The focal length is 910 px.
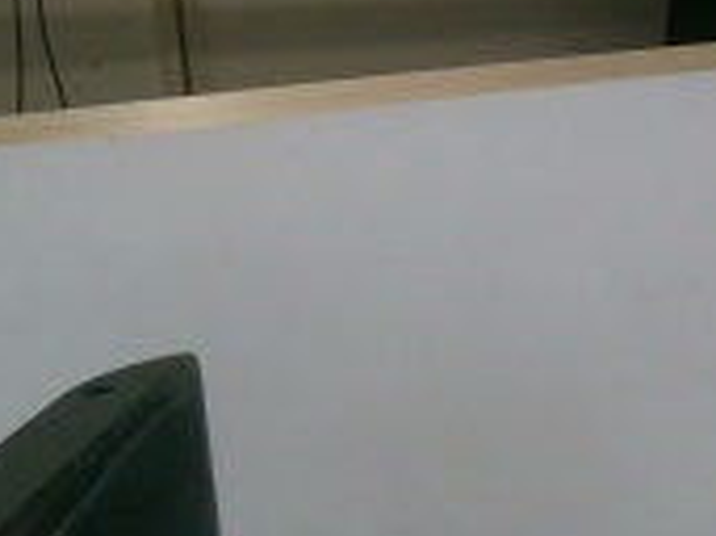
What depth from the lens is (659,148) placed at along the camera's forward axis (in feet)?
1.285

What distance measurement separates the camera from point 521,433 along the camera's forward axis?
9.06 inches

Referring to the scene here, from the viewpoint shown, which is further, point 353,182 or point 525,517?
point 353,182

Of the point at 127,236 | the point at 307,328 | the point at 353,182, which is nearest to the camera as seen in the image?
the point at 307,328

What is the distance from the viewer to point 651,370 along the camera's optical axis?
25.3 centimetres

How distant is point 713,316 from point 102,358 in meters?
0.183

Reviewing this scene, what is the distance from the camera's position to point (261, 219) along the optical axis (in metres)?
0.332

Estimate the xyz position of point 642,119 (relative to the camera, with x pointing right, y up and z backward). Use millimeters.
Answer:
(136, 71, -422)

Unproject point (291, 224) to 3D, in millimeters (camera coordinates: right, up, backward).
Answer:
(-22, 15, -330)

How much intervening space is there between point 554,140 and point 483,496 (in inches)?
8.81

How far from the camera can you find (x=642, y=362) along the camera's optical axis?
0.839 feet

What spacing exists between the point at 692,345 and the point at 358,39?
142.6 cm

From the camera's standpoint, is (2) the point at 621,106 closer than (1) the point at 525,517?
No

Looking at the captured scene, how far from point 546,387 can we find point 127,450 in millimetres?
182

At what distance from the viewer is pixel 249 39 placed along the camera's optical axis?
155.3 cm

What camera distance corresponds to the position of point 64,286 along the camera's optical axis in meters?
0.295

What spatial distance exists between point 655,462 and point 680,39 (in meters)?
1.361

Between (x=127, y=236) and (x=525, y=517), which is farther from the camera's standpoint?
(x=127, y=236)

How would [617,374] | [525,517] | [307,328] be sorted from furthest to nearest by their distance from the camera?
[307,328] > [617,374] > [525,517]

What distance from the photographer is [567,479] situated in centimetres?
21.5

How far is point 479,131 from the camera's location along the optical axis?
1.322ft

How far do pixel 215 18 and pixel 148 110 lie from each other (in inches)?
42.60

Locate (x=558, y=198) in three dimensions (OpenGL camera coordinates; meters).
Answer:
(0.079, 0.027, -0.350)
